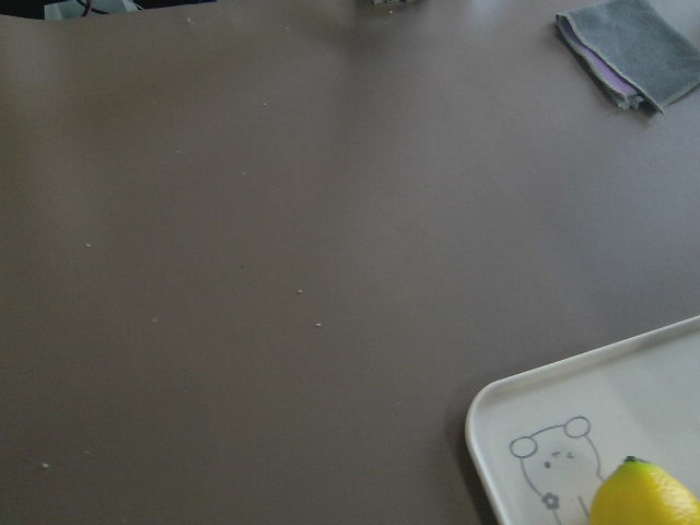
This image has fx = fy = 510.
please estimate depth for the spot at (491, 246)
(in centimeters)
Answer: The camera is 38.3 cm from the spot at (491, 246).
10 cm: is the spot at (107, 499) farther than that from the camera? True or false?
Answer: True.
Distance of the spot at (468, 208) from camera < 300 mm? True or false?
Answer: False.
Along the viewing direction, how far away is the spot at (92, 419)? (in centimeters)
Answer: That's 29.1 cm.
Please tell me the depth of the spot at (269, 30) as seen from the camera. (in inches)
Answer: Depth: 17.6 in.
